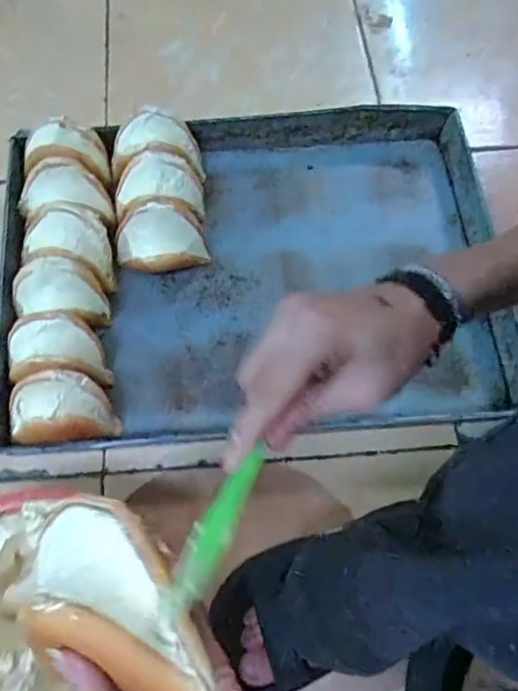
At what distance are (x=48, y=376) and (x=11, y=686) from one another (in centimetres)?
27.3

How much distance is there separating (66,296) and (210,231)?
0.214m

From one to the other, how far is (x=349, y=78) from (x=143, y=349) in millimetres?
508

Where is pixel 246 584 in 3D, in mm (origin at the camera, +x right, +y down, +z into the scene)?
(-15, 239, 582)

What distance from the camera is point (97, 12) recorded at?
2.927ft

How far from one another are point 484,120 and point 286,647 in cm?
70.7

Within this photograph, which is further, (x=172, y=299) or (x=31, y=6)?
(x=31, y=6)

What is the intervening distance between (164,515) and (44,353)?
0.701 ft

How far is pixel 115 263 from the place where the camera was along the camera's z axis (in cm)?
68.6

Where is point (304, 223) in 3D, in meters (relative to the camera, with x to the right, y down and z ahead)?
(0.059, -0.164, 0.752)

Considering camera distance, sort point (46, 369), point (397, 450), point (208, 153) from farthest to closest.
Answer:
point (208, 153), point (397, 450), point (46, 369)

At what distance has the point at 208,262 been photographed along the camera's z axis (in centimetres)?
71.6

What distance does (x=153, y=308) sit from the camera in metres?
0.691

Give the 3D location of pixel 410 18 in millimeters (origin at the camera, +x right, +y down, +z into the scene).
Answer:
(241, -524, 896)

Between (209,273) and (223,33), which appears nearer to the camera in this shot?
(209,273)

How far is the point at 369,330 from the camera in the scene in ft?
1.012

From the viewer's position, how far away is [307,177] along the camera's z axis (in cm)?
77.4

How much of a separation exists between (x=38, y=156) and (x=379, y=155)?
453 mm

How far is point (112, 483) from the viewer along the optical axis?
0.630m

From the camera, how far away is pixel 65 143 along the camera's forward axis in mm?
684

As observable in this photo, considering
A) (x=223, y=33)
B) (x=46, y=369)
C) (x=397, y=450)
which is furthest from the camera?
(x=223, y=33)

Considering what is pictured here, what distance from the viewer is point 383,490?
642mm
